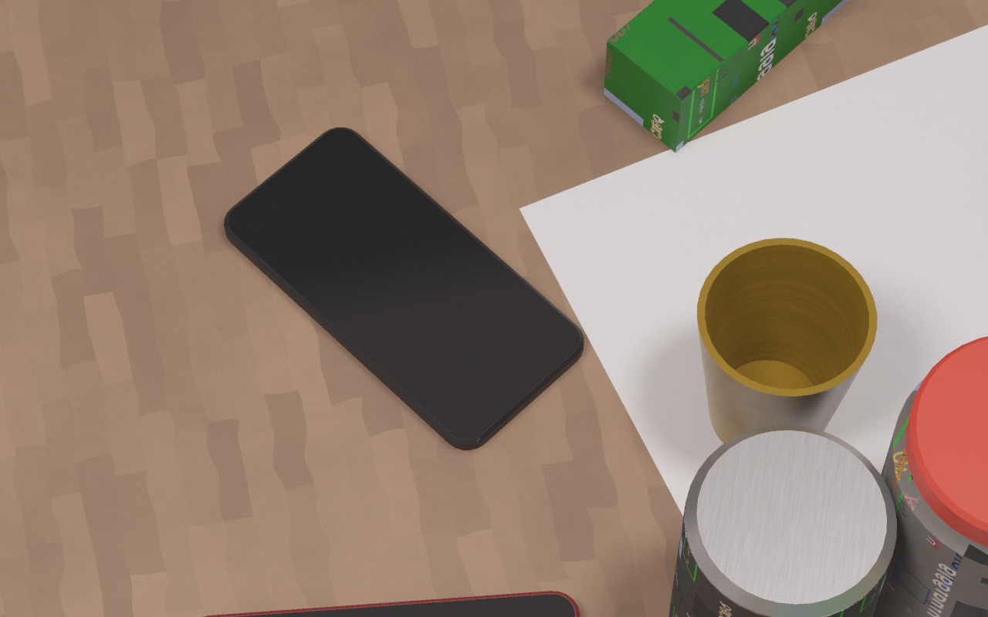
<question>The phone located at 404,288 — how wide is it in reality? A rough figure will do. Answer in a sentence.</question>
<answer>It measures about 7 cm.</answer>
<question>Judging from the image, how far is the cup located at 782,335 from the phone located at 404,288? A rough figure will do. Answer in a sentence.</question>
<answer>That's roughly 15 cm.</answer>
